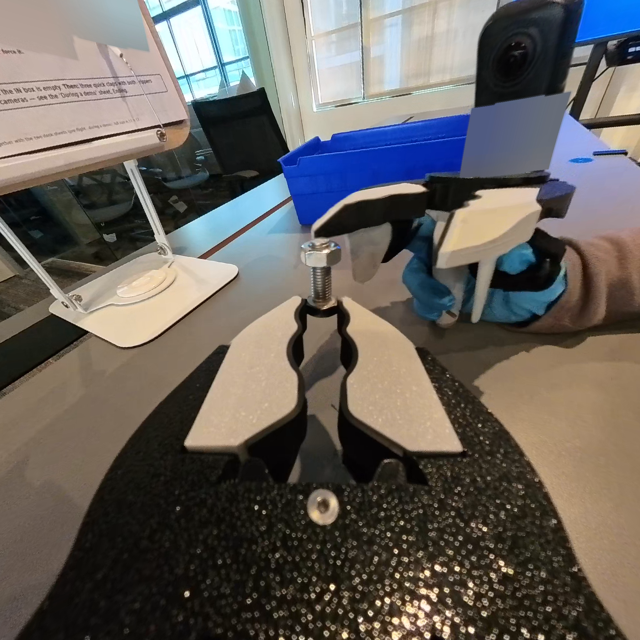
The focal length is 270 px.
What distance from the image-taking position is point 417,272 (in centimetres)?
20.0

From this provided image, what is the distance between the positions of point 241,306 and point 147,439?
0.810 feet

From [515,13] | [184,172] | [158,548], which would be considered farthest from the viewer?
[184,172]

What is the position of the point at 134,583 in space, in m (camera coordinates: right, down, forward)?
(-0.028, 0.040, 0.041)

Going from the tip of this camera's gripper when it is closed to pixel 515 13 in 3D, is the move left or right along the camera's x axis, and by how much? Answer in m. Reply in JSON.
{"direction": "right", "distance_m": 0.100}

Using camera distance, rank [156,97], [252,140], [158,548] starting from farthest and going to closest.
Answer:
[252,140] → [156,97] → [158,548]

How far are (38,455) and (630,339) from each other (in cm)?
43.6

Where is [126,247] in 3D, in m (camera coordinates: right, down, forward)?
(-1.925, -0.723, 2.676)

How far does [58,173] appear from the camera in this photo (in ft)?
0.82

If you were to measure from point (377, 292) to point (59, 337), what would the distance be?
361mm

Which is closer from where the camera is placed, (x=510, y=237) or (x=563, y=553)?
(x=563, y=553)

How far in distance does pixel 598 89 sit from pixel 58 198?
534.5 cm

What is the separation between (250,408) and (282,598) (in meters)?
0.04

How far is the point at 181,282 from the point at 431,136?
48.1 cm

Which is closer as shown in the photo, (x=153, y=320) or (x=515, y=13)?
(x=515, y=13)

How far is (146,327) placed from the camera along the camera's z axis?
0.29 metres

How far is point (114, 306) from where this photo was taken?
0.34 metres

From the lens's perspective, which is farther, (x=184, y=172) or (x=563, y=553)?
(x=184, y=172)

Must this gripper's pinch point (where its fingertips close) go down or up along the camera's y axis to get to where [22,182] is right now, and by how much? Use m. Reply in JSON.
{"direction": "up", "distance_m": 0.109}

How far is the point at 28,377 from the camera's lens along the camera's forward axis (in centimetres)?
26.3

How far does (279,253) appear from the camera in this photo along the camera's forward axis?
39.1cm

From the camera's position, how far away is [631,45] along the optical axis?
1.62 m

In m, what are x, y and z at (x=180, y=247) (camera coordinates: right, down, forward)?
(-0.245, -0.128, 0.471)

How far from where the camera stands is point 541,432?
15.6cm

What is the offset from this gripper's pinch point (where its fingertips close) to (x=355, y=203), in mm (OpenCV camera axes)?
(19, -53, -1)

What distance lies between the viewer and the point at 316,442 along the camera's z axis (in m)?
0.17

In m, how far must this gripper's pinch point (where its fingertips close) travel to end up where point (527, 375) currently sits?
0.16
